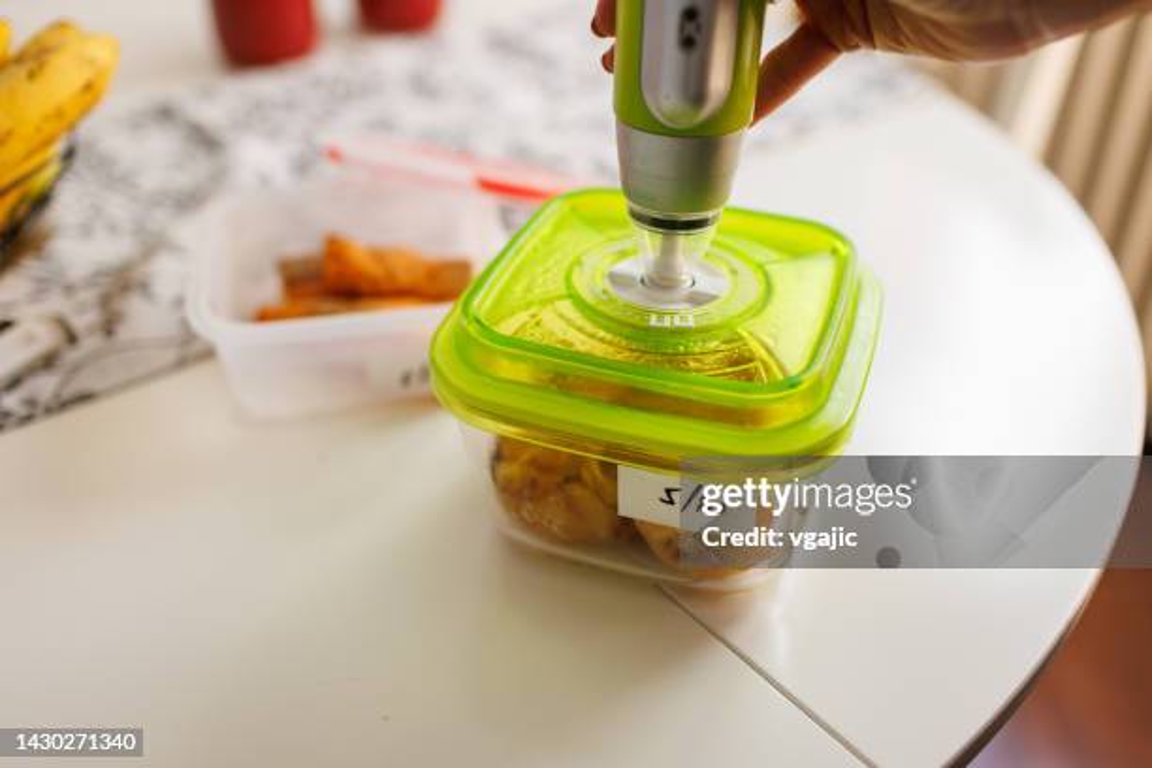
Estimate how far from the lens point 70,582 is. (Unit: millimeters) Around 587 mm
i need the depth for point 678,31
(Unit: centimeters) Around 50.2 cm
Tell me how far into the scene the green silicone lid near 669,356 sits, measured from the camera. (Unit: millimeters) Around 550 mm
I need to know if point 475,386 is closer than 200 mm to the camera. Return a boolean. False
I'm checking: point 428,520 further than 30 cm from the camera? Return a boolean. True
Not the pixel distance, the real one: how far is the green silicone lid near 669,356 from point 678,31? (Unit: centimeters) Around 12.0 cm
